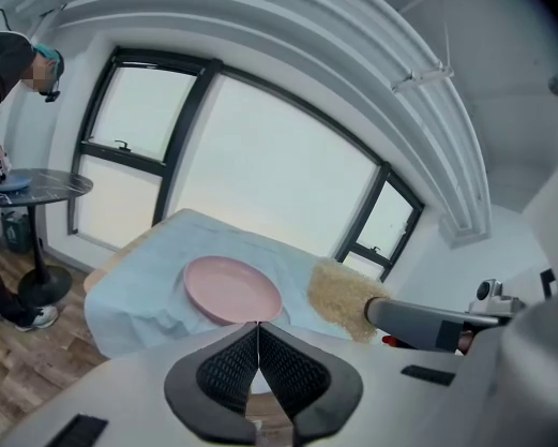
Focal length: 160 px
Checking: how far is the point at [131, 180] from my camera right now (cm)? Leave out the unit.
91.4
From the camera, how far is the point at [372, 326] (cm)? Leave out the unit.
11.9
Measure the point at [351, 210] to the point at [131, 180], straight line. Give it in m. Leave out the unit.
1.898
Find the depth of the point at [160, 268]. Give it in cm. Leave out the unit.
31.1
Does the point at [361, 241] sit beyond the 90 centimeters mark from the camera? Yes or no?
yes
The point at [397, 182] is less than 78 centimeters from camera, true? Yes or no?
no
